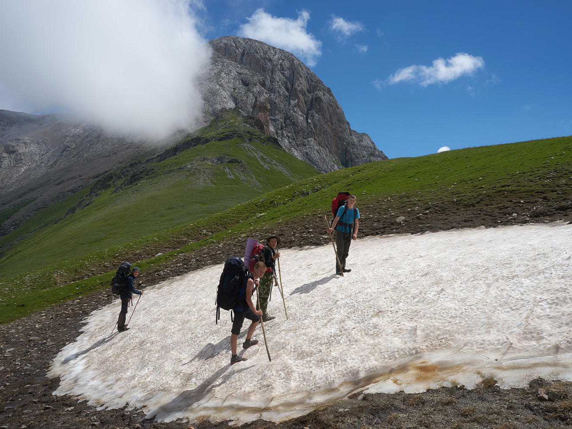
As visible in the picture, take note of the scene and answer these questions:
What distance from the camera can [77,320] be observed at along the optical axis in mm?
21263

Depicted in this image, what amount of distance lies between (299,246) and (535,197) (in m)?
17.2

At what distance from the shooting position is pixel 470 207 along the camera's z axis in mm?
23510

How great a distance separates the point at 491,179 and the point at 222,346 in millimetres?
28358

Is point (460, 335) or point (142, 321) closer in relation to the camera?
point (460, 335)

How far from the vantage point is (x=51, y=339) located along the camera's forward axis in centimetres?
1860

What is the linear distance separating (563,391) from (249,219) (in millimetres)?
36203

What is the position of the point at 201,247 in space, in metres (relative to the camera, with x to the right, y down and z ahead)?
(-8.94, 3.49, 33.16)

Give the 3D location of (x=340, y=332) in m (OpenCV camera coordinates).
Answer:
(1.85, 4.01, 10.47)

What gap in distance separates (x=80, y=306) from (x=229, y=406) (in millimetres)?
20938

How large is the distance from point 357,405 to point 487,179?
1141 inches

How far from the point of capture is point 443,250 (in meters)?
15.3

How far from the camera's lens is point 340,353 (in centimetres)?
936

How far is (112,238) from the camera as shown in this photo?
58113mm

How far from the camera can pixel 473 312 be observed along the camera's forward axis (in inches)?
356

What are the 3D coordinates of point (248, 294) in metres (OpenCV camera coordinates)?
(-1.21, 2.61, 10.10)

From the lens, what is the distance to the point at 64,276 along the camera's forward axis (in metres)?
34.1

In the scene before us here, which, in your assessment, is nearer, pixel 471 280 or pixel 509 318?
pixel 509 318

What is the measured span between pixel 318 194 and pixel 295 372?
110 feet

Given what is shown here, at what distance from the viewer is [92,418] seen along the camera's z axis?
9.74 meters

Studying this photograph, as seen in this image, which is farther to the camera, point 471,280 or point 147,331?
point 147,331

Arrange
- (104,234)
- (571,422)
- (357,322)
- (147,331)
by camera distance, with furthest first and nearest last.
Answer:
(104,234), (147,331), (357,322), (571,422)

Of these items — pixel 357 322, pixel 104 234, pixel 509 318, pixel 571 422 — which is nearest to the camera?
pixel 571 422
